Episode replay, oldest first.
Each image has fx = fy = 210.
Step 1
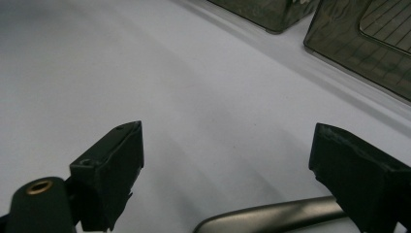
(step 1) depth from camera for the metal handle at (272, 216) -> 105 mm
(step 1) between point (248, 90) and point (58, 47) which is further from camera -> point (58, 47)
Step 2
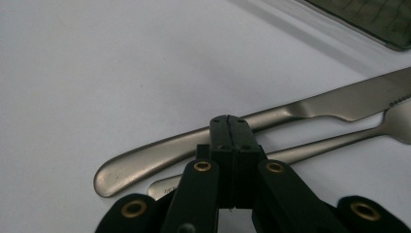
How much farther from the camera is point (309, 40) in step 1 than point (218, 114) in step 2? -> 64 mm
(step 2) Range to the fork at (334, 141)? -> 111 mm
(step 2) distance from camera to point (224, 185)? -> 74 mm
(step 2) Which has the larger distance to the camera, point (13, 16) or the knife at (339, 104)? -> point (13, 16)
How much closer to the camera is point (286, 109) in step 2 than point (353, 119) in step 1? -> 31 mm
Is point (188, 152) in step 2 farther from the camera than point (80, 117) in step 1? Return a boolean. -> false
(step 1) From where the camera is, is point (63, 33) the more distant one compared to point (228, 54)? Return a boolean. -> true
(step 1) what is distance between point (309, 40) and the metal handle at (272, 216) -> 152 mm
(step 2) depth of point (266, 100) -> 122 mm
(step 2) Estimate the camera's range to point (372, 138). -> 112 mm
